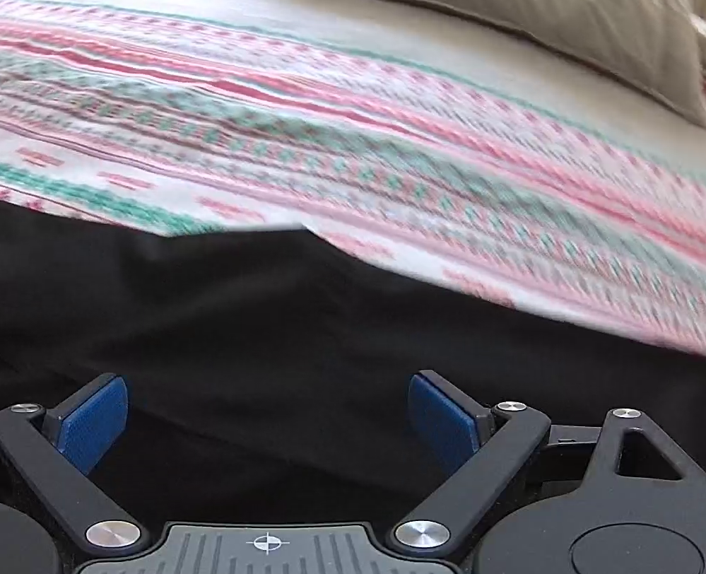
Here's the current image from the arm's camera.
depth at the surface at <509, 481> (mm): 75
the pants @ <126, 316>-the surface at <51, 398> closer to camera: surface at <51, 398>
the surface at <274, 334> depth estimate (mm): 199
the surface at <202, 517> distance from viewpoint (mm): 153
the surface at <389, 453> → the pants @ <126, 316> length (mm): 113
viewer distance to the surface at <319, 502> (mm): 168
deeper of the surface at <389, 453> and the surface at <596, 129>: surface at <596, 129>
